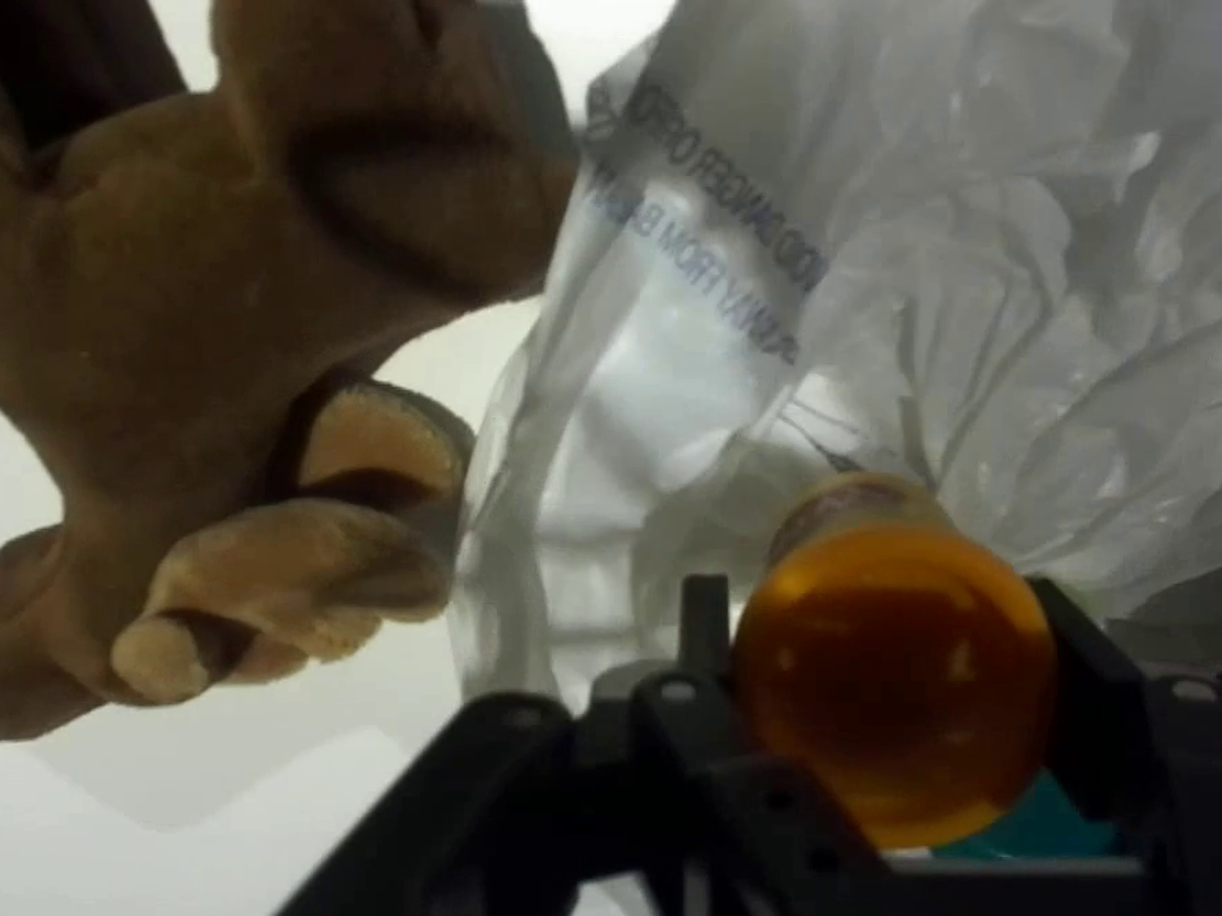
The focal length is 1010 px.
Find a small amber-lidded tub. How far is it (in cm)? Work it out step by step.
Pixel: (897, 687)
Opposite edges: (782, 561), (1028, 784)
Span in pixels = √((1028 - 782)² + (784 - 561)²) = 332 px
Real span ≈ 4.7 cm
Depth = focal length × real span / span in pixels = 1010 × 4.7 / 332 = 14.3 cm
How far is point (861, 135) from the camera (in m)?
0.151
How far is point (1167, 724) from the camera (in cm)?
11.7
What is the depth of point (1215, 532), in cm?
21.1
